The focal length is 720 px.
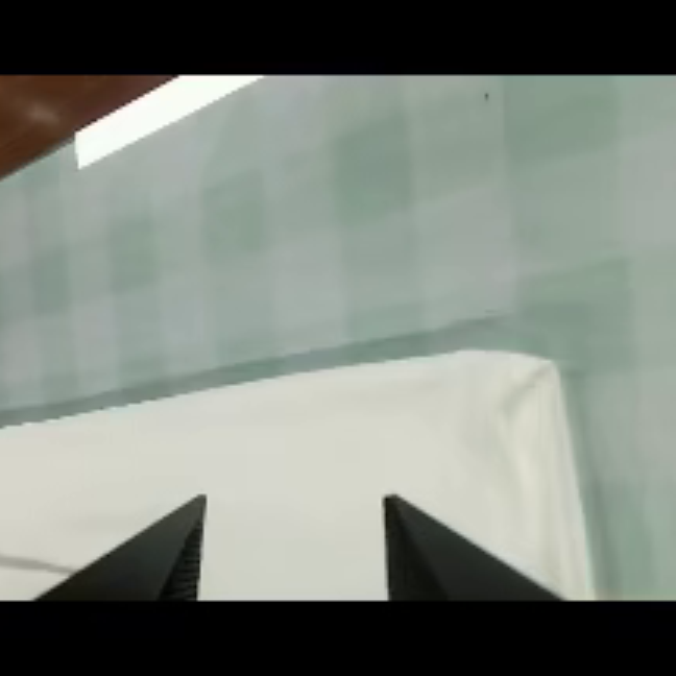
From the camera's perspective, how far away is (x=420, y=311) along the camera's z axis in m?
0.316

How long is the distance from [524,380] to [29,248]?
352 millimetres

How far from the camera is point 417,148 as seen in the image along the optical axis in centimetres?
31.9

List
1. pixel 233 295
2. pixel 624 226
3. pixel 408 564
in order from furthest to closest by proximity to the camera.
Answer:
pixel 233 295, pixel 624 226, pixel 408 564

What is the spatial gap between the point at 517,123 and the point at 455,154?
0.027 metres

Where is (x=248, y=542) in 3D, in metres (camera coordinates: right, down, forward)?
(-0.047, 0.108, 0.369)

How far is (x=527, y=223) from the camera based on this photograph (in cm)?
29.1

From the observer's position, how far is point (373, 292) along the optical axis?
329 millimetres

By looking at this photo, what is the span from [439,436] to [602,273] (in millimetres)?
93

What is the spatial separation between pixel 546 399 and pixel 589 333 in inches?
1.20

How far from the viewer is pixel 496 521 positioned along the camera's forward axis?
0.972 feet

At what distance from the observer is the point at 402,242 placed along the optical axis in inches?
12.69

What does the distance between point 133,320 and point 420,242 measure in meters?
0.192

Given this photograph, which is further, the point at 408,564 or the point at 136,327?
the point at 136,327

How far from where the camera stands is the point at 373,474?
329 millimetres

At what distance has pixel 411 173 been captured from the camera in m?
0.320

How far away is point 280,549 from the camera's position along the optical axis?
0.358 m

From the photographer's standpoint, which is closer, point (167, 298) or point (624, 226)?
point (624, 226)

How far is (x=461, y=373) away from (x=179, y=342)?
16.9cm

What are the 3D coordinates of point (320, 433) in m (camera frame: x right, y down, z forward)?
(-0.008, 0.046, 0.345)

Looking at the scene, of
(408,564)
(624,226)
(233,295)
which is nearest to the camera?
(408,564)

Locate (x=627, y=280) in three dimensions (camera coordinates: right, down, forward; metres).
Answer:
(0.104, -0.021, 0.269)

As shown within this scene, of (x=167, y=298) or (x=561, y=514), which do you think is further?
(x=167, y=298)
